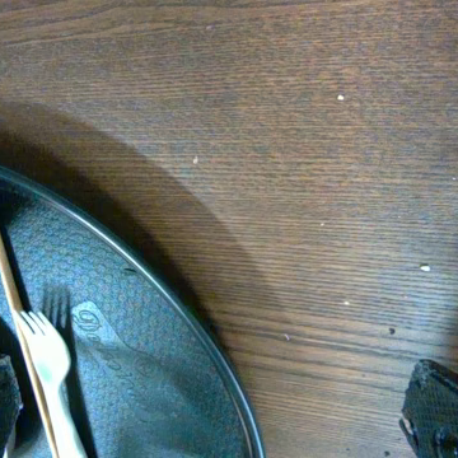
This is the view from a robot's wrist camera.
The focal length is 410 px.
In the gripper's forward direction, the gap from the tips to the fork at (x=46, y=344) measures 126 mm.
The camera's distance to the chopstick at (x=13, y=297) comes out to 243 mm.
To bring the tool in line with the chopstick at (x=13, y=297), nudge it left.
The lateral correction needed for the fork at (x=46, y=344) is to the left.
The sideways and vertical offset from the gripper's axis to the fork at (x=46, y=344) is 101 mm to the left and 98 mm down.
